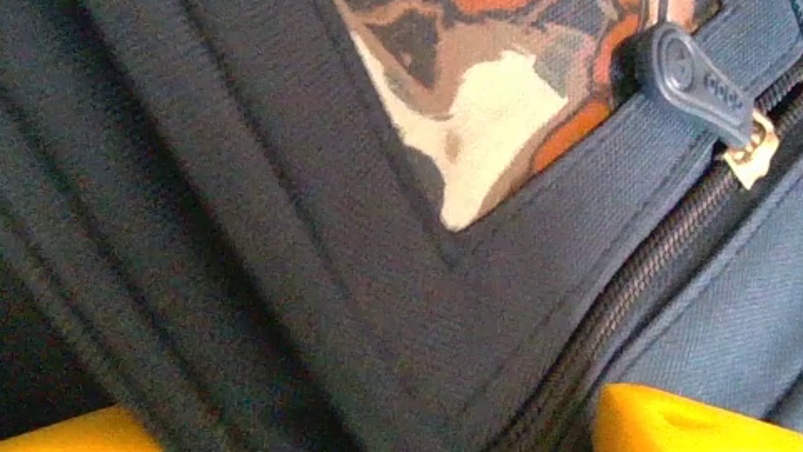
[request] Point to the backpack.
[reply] [127, 102]
